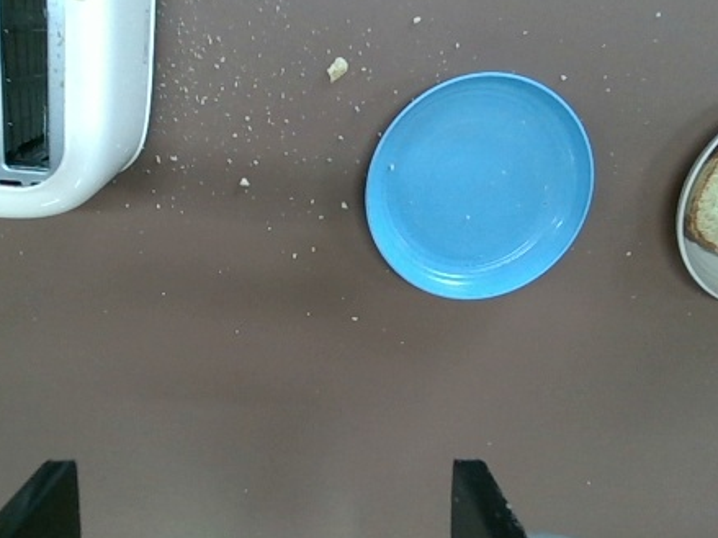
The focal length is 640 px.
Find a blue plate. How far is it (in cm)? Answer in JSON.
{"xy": [478, 195], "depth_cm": 55.8}
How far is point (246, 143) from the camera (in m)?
0.534
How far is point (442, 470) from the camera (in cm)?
65.3
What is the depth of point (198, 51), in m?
0.508
